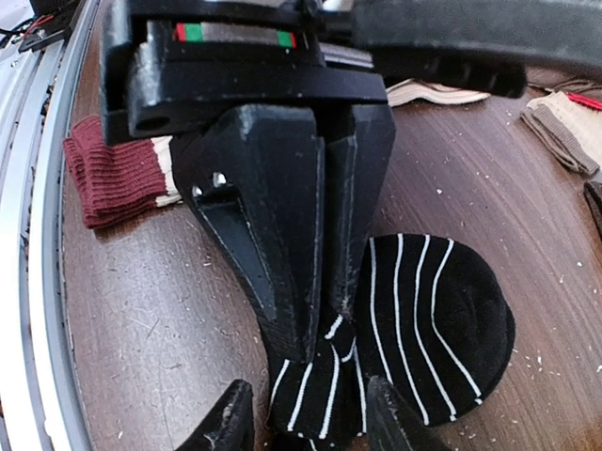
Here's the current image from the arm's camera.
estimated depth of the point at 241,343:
0.119 m
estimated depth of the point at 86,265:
0.127 m
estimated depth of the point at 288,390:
0.091 m
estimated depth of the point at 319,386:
0.090 m
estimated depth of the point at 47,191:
0.146 m
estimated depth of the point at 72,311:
0.115 m
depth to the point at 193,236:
0.140 m
